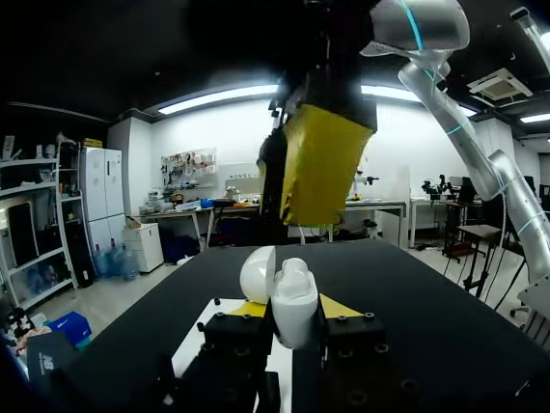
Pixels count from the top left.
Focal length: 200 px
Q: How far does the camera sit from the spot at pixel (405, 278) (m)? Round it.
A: 0.4m
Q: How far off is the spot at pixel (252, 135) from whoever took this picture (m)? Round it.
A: 3.2m
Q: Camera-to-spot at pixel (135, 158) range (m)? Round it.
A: 3.0m
